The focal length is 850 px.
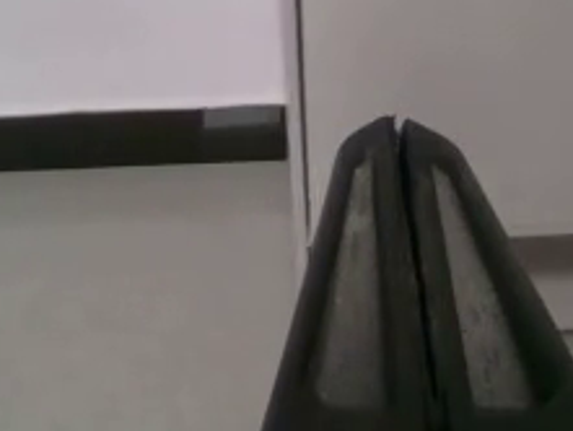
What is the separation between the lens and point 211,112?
2.402 feet

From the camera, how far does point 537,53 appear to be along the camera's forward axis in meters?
0.467

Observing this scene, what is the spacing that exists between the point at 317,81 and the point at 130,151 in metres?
0.323

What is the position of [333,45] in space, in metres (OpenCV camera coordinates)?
(0.025, -0.093, 0.456)

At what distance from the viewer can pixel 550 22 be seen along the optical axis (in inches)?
17.91

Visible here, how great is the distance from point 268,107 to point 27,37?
0.673 ft

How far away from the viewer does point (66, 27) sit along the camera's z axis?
0.681m

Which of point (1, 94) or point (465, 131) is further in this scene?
point (1, 94)

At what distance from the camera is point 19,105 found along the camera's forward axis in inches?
28.49

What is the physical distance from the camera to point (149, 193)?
2.421 ft

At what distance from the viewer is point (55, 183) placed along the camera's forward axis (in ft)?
2.446

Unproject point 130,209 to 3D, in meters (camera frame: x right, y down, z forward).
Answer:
(-0.133, -0.006, 0.728)

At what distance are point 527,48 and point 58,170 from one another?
452 mm

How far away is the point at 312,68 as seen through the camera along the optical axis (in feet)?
1.526

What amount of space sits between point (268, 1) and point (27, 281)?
0.961ft

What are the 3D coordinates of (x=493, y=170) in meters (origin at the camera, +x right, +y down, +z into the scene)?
(0.129, -0.029, 0.524)

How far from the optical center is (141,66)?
2.316 ft

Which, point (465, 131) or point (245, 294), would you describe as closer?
point (465, 131)

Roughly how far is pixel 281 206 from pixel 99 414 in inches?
9.07

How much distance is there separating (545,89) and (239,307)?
0.294m
